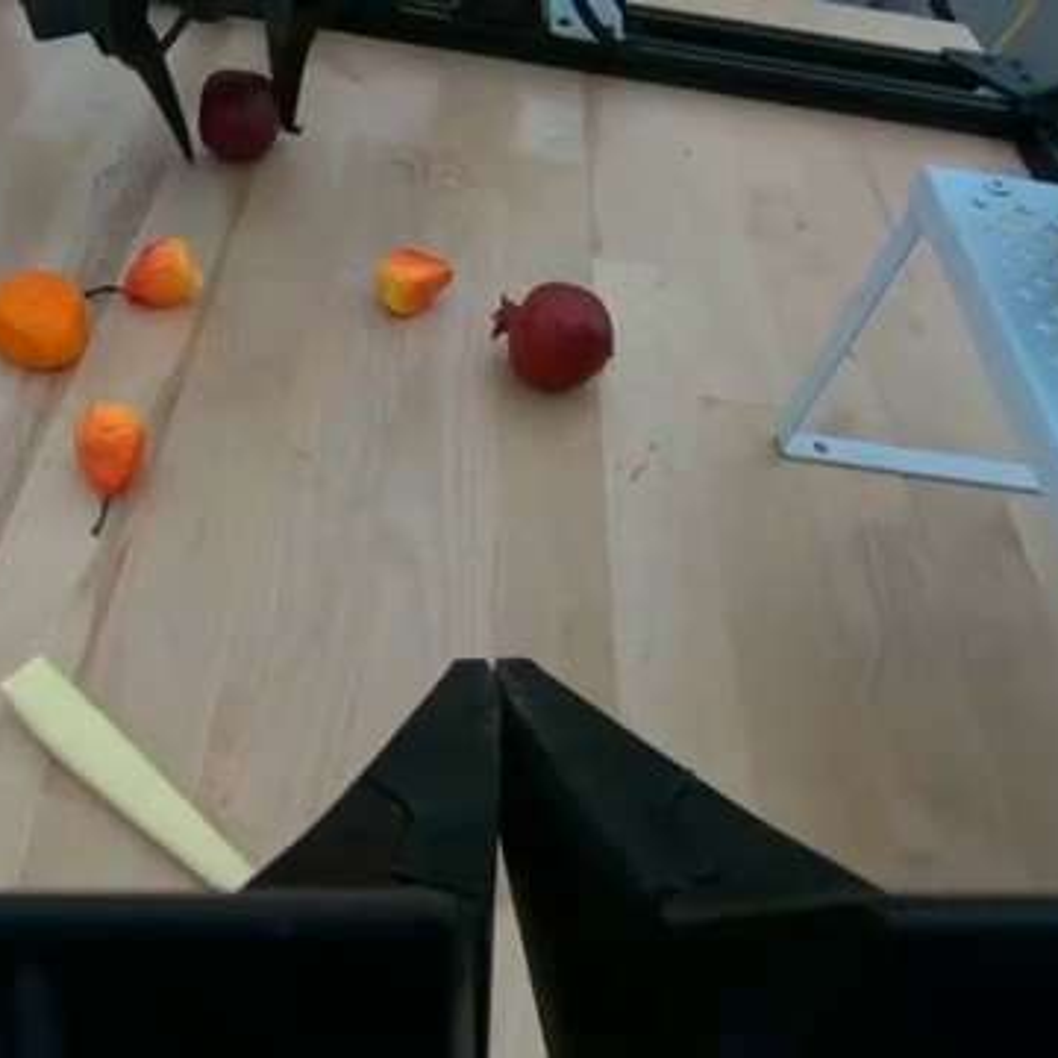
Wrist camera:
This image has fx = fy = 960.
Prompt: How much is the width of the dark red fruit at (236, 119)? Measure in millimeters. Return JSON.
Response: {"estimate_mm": 43}

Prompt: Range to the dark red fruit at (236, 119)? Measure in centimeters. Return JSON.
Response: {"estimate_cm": 50.6}

